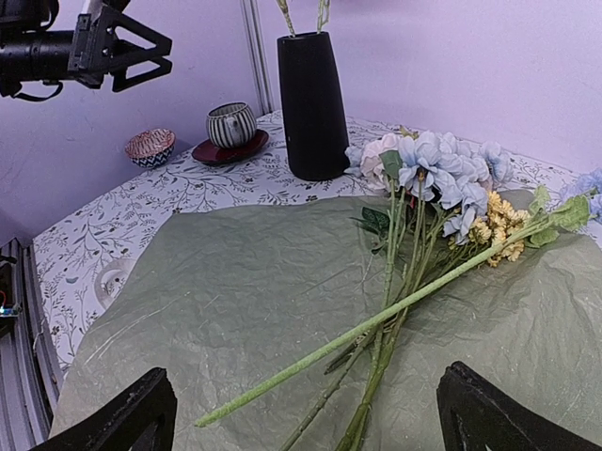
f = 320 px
The vase @ (316, 136) is the target. Which way does the red saucer @ (212, 155) have to move in the image to reach it, right or left?
right
To be horizontally centred in the wrist-camera photo, does the small patterned bowl @ (149, 149) need to move right or left?
right
Looking at the gripper camera image, is the vase @ (316, 136) narrower than 0.049m?
no
